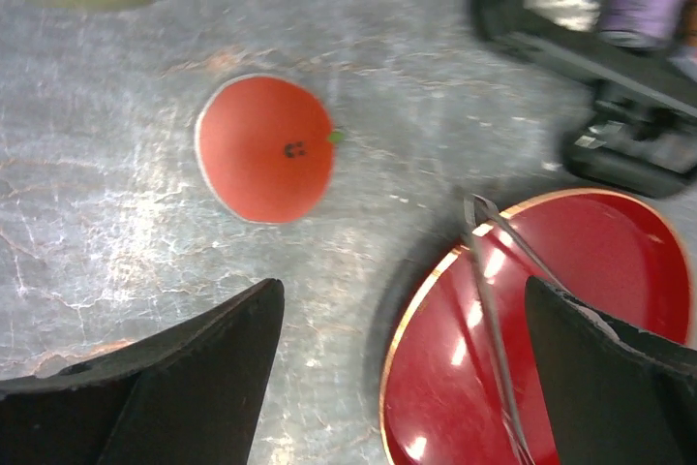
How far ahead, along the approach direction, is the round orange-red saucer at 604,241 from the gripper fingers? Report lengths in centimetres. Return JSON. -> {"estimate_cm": 13.6}
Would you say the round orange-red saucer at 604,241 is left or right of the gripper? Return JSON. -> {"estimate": "right"}
